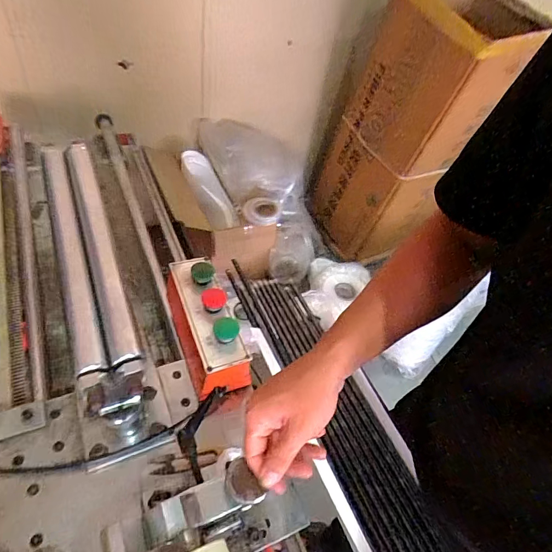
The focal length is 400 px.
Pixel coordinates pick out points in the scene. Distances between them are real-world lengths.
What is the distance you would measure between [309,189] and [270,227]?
489 millimetres

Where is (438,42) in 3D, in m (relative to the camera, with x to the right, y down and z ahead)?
(0.700, -1.004, 1.699)

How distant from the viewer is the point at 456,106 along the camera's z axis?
1327 millimetres

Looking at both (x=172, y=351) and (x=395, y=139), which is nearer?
(x=172, y=351)

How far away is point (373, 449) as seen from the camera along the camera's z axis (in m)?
0.61

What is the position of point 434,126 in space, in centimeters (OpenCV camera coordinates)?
(55.4, -52.2, 138.2)

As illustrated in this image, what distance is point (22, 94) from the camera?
5.294 feet

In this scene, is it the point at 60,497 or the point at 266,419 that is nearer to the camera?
the point at 266,419

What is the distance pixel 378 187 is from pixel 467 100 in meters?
0.49

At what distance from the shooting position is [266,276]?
1.82 metres

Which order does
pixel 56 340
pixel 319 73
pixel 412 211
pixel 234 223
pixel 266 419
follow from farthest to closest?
pixel 319 73 > pixel 412 211 > pixel 234 223 > pixel 56 340 > pixel 266 419

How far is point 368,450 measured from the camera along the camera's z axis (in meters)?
0.61

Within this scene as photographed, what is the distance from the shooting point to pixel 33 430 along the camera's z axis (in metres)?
0.57

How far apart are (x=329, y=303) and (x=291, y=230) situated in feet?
1.49

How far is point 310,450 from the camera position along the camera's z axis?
397mm

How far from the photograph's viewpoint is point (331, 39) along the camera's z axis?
96.80 inches

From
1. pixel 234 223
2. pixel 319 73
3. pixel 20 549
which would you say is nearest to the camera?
pixel 20 549

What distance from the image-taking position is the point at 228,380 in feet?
2.05

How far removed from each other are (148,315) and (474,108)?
4.414ft

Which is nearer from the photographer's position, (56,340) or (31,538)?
(31,538)

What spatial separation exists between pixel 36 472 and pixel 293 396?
1.327ft

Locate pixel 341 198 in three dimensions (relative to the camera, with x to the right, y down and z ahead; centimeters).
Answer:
(32.1, -37.6, 192.0)

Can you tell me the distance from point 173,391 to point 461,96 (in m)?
1.27
